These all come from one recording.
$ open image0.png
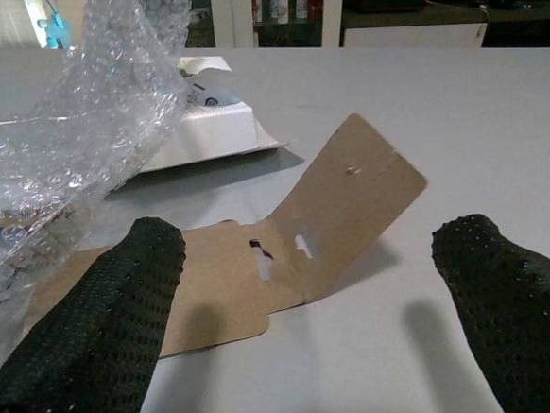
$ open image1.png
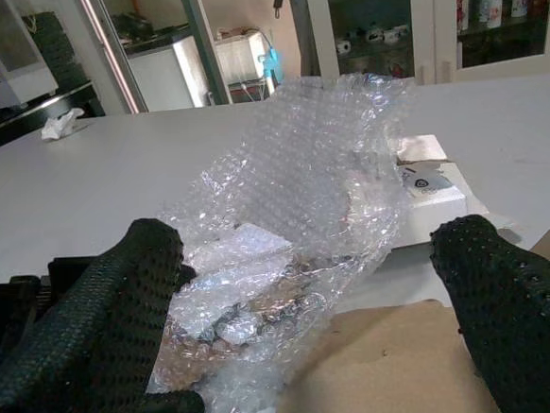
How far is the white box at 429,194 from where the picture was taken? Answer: ~8.1 in
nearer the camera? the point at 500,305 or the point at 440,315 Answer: the point at 500,305
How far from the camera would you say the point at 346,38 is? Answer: ~43.0 in
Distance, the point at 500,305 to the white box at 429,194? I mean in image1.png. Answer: ~5.6 in
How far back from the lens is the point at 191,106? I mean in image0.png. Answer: ~8.1 in
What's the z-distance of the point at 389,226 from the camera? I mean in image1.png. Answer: ~7.7 in
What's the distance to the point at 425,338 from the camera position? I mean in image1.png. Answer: ~6.9 in
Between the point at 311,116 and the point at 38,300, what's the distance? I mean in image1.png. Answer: ~7.2 in
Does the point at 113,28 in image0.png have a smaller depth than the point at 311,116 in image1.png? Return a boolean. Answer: true
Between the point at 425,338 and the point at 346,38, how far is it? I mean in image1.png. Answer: ~42.4 in
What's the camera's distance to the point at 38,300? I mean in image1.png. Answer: ~7.1 in
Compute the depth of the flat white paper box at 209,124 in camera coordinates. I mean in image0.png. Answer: ~8.0 in
